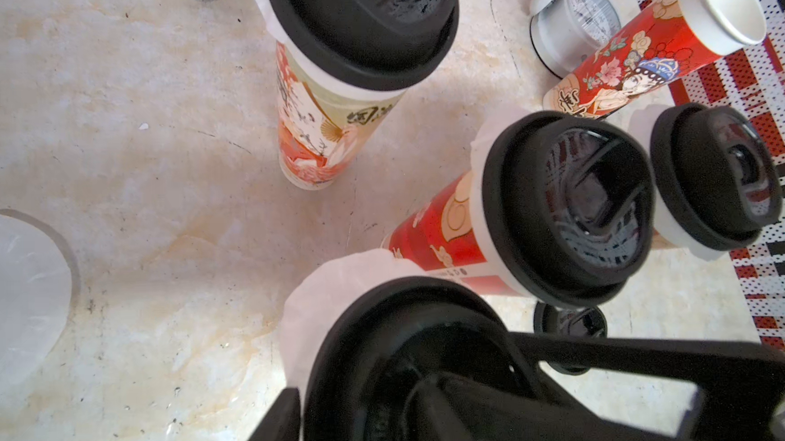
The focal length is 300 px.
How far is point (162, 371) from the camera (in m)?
0.224
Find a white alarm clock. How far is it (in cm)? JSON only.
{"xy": [576, 18], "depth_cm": 39.8}
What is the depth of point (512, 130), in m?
0.143
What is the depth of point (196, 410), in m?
0.225
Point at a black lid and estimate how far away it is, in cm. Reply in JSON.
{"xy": [368, 18], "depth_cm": 11.1}
